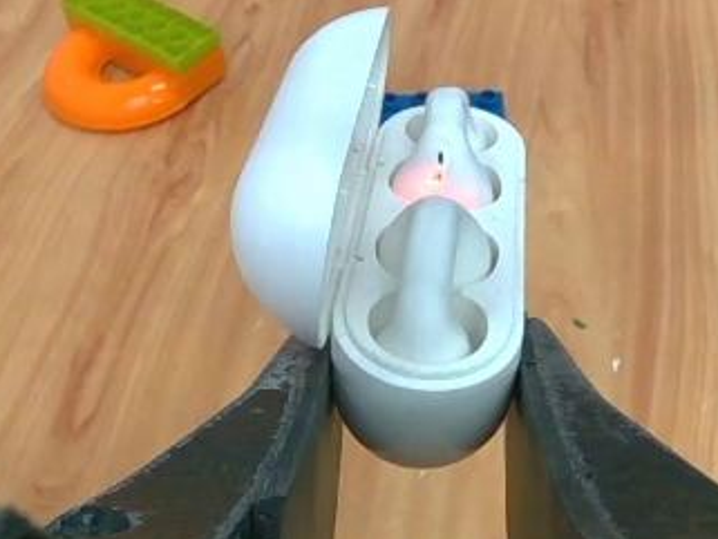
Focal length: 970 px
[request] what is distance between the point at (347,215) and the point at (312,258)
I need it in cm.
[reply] 1.3cm
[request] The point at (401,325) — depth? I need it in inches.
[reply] 4.6in
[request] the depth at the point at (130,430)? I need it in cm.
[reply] 41.7cm
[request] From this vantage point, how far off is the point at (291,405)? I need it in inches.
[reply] 4.2in
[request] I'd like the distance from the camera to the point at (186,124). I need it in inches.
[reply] 20.9in
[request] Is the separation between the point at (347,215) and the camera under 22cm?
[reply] yep
